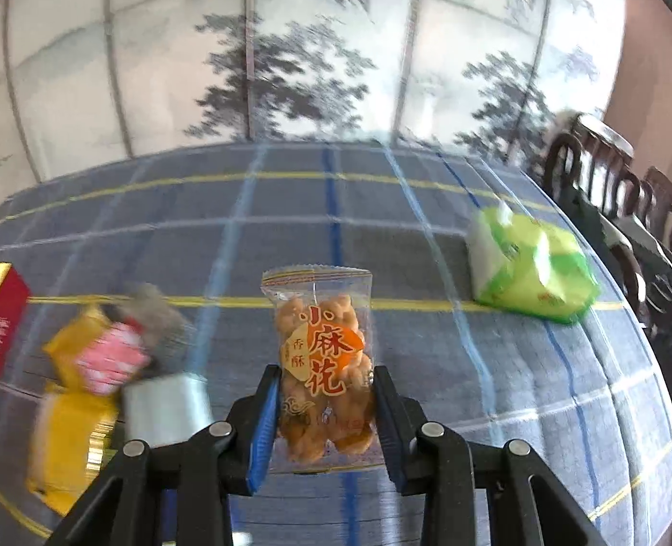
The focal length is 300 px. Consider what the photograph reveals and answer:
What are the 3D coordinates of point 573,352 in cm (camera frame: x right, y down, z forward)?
(23.4, 7.2, 21.3)

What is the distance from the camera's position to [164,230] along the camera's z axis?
0.932 ft

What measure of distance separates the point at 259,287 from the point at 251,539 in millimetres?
187

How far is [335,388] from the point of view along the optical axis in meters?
0.102

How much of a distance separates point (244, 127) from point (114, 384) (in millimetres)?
890

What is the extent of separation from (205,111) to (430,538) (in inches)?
40.48

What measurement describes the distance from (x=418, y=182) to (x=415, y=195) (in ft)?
0.132

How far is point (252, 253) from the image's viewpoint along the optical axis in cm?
26.6

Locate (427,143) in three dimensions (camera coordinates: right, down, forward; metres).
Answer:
(0.341, -0.486, 0.997)

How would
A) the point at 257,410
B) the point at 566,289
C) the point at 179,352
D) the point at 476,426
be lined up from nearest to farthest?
the point at 257,410 → the point at 476,426 → the point at 179,352 → the point at 566,289

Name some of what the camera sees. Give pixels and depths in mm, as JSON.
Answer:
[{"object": "green tissue pack", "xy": [531, 267], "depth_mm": 213}]

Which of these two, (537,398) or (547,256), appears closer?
(537,398)

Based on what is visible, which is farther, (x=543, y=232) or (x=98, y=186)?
(x=98, y=186)

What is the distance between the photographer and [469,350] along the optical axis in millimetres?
210

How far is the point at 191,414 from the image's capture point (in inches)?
5.67

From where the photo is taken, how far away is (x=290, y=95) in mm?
788

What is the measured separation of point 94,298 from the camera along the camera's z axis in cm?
21.0

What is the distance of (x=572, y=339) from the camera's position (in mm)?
224
